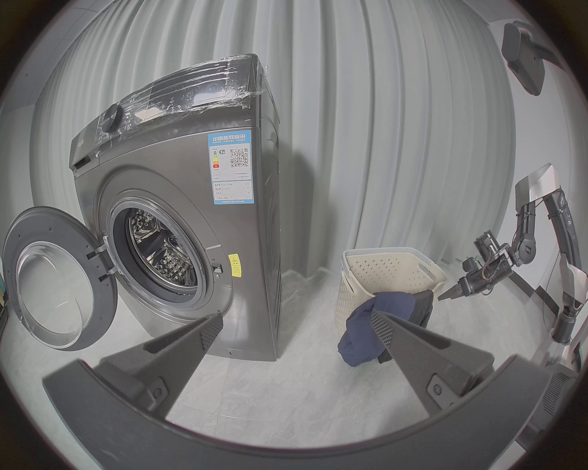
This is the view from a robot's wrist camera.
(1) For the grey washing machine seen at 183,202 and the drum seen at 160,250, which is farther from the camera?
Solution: The drum
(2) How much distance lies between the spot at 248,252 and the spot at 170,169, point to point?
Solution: 0.199 meters
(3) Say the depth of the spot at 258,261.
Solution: 0.289 meters
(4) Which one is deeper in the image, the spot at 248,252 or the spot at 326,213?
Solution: The spot at 326,213
